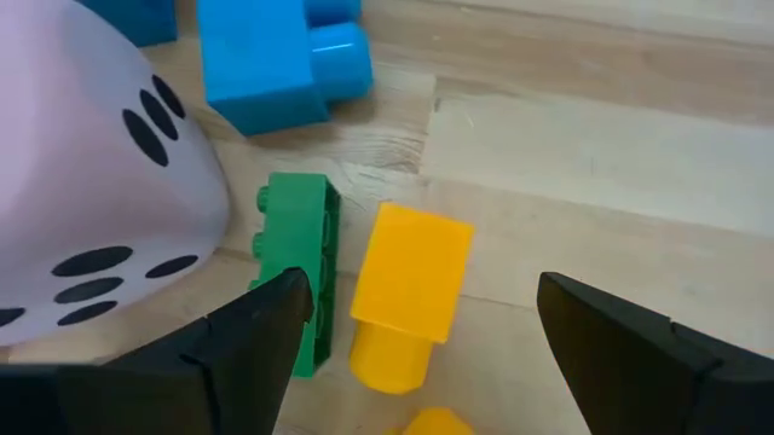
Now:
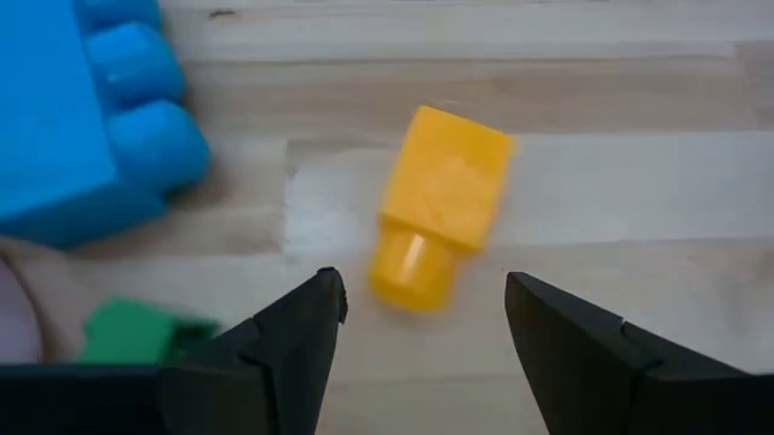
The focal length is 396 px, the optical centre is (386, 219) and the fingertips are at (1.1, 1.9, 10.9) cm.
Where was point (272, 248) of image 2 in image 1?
[410, 169]
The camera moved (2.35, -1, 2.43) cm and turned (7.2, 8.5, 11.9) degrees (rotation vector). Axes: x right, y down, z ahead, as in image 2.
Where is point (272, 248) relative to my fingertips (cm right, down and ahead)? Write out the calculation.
Same point in image 1: (410, 169)
Lens distortion: small
Corrected for the turn = (410, 169) rotated by (-7.2, -8.5, -11.9) degrees = (346, 221)
Shift in x = 346 - 272 = 74 px
Pixels from centre = 346 - 386 = -40 px
Depth = (focal length · move right - pixels from centre · move ahead) / shift = (396 · 2.35 - (-40) · 2.43) / 74 = (930.6 - (-97.2)) / 74 = 1027.8 / 74 = 13.9 cm
Right of the camera = (x - centre x) · depth / focal length = (272 - 386) · 13.9 / 396 = -4.0 cm
Down from the camera = (y - centre y) · depth / focal length = (248 - 219) · 13.9 / 396 = 1.0 cm
From the fingertips = (right, down, depth) - fingertips = (-4.0, 1.0, 13.9) - (1.1, 1.9, 10.9) = (-5.1, -0.9, 3.0) cm
If I closed now, would that point be between the fingertips? no
